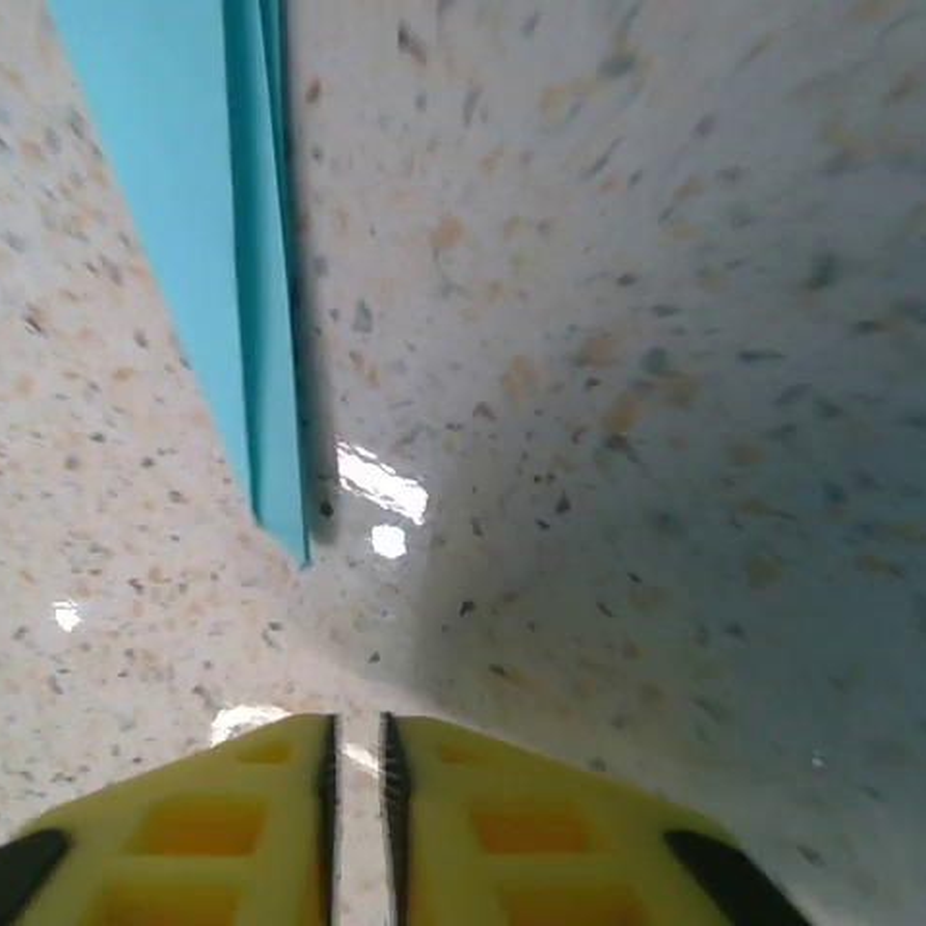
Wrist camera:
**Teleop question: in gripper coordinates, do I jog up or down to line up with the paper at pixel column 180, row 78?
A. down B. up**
B.

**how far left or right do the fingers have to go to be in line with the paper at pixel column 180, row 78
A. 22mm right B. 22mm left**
B.

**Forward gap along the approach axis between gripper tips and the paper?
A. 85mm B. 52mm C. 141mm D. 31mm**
D.

